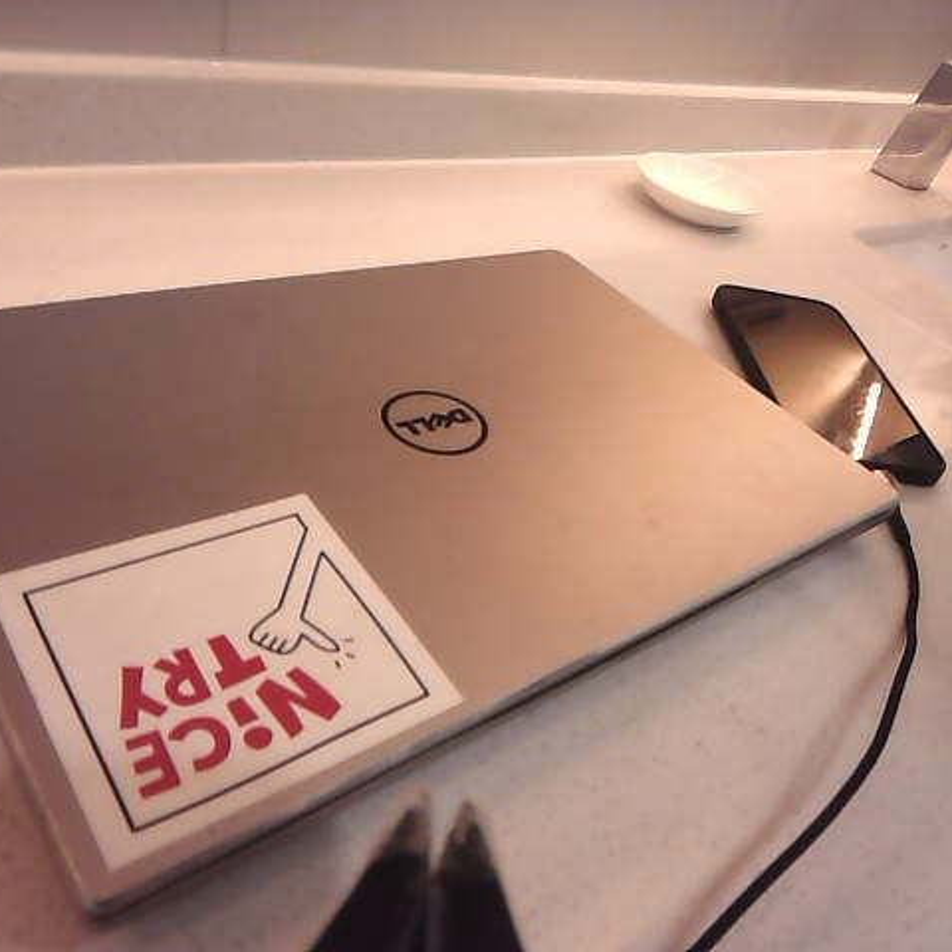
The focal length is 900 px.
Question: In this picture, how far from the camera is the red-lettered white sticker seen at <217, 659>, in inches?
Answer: 9.1

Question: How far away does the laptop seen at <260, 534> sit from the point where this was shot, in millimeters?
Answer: 269

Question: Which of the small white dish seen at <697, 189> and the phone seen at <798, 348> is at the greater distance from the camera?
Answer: small white dish

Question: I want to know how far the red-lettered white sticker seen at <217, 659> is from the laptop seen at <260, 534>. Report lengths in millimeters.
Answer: 48

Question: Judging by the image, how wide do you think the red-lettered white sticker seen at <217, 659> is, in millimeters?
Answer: 89

